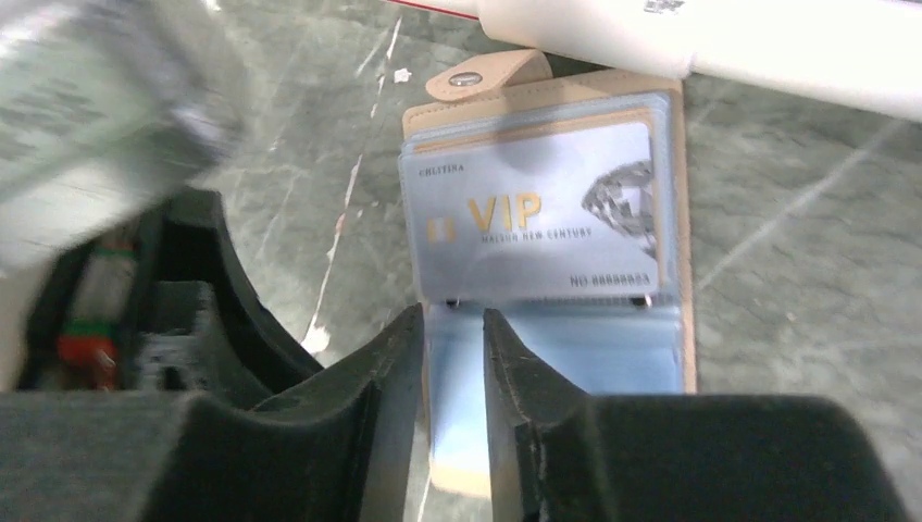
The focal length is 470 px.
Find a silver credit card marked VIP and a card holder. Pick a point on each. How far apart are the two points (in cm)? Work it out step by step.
Silver credit card marked VIP: pixel (533, 209), depth ~ 16.0 cm
Card holder: pixel (539, 154), depth ~ 15.7 cm
Difference in the image plane ~ 1.8 cm
Depth difference = 16.0 - 15.7 = 0.3 cm
Straight-line distance = sqrt(difference in the image plane**2 + depth difference**2) = sqrt(1.8**2 + 0.3**2) = 1.8 cm
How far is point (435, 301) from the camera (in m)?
0.184
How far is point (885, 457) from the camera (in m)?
0.141
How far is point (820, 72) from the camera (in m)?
0.120
